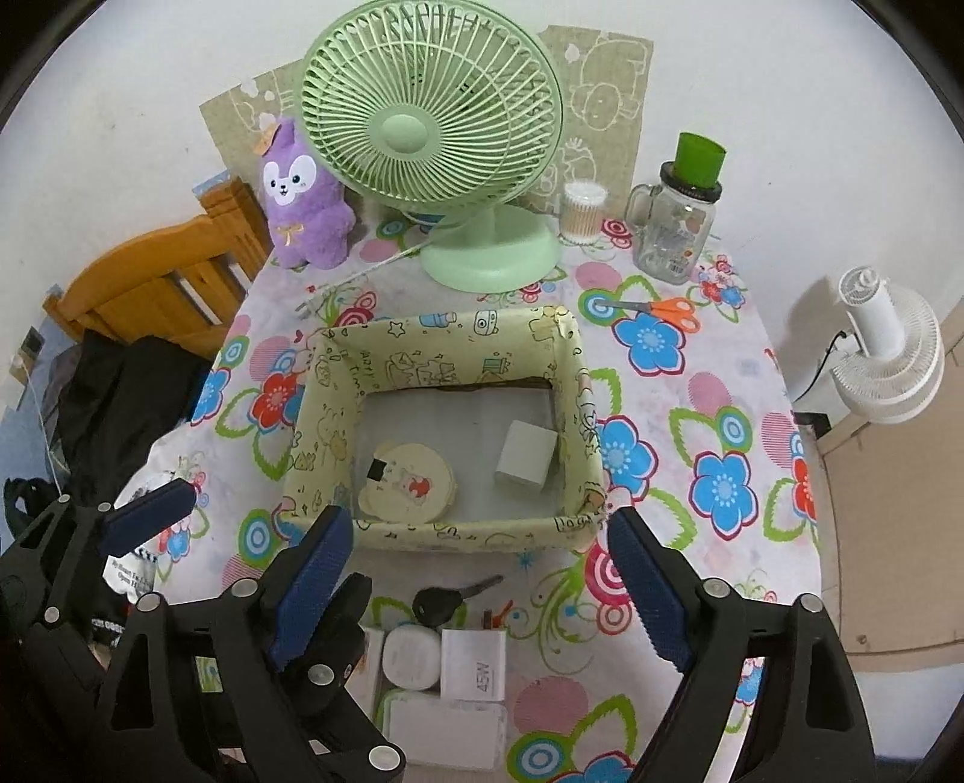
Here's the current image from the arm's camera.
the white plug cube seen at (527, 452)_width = 39 millimeters.
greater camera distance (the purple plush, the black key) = The purple plush.
